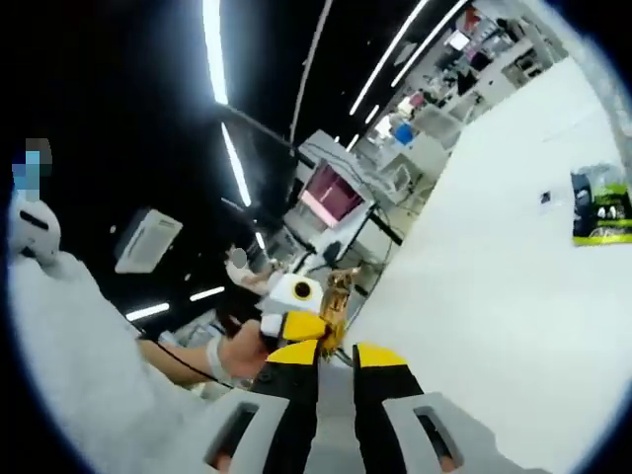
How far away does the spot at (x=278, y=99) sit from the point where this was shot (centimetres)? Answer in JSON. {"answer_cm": 256.6}
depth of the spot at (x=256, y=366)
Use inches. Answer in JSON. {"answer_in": 9.8}
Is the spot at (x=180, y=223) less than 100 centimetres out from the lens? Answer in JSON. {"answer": false}
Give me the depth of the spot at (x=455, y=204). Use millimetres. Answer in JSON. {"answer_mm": 466}
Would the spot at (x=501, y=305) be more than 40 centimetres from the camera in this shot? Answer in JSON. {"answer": false}
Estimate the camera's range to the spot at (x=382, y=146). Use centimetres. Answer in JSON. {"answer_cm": 300.2}
